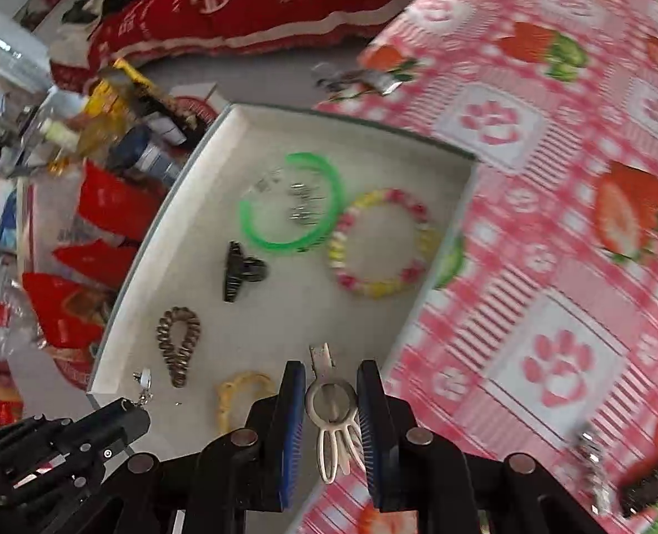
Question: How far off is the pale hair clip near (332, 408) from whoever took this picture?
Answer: That's 12.4 cm.

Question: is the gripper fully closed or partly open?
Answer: partly open, around a silver clip

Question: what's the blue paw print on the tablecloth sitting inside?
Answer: the paw print is pink, in a pale square

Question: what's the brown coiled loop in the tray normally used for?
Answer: It looks like a spiral hair tie, used for holding hair back.

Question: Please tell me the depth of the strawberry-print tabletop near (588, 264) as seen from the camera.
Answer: 16.7 cm.

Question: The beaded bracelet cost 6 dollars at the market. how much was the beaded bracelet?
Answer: 6 dollars

